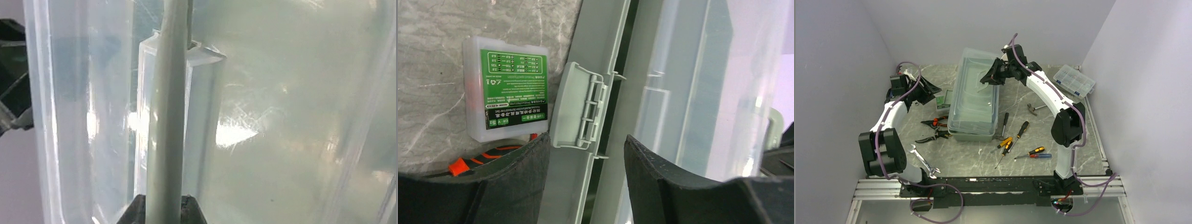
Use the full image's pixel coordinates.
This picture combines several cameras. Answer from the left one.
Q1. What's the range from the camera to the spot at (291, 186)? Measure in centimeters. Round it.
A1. around 29cm

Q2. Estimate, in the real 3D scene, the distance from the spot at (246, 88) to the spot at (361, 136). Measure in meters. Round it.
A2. around 0.08m

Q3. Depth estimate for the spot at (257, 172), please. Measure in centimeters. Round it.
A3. around 29cm

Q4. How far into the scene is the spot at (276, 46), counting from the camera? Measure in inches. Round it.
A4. around 11in

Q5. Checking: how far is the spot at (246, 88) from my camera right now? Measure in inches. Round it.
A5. around 11in

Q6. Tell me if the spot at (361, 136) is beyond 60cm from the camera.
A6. nope

